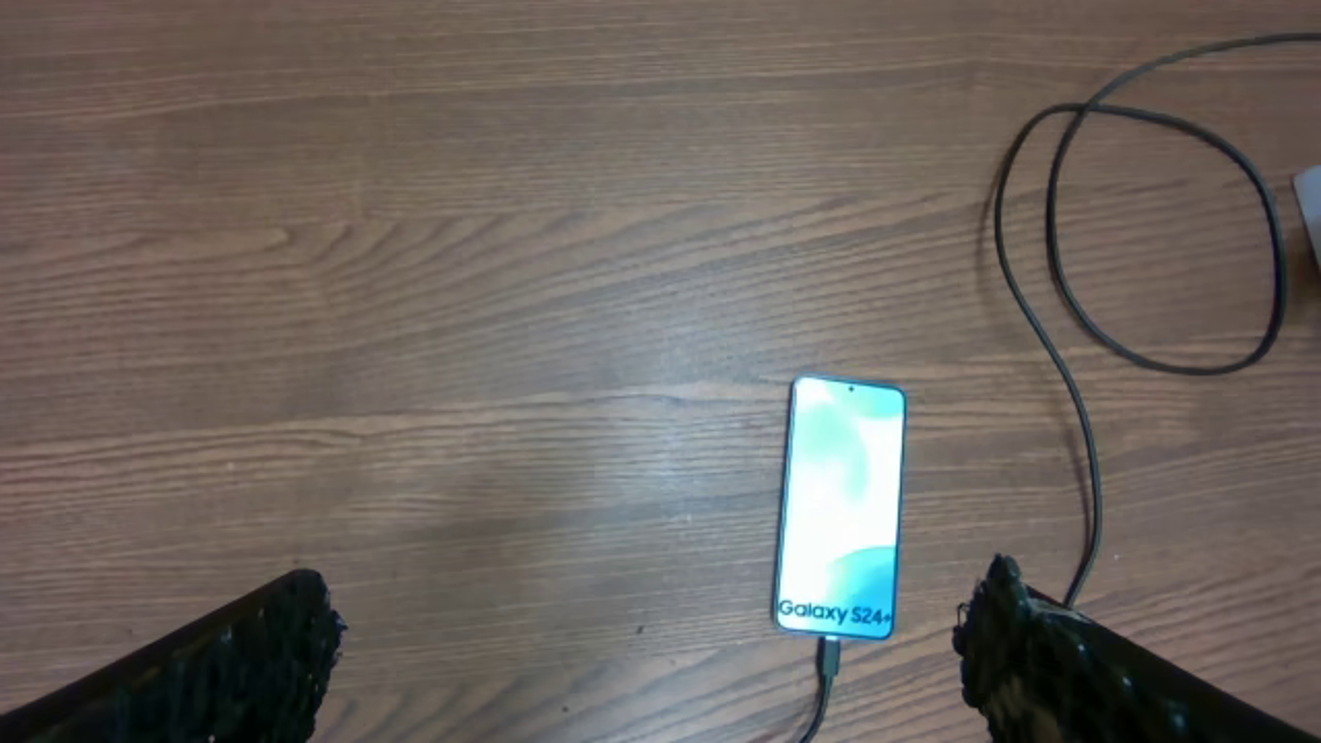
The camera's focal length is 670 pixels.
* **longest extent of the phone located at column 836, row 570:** 6 inches
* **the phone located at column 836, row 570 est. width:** 3 inches
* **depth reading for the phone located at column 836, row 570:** 16 inches
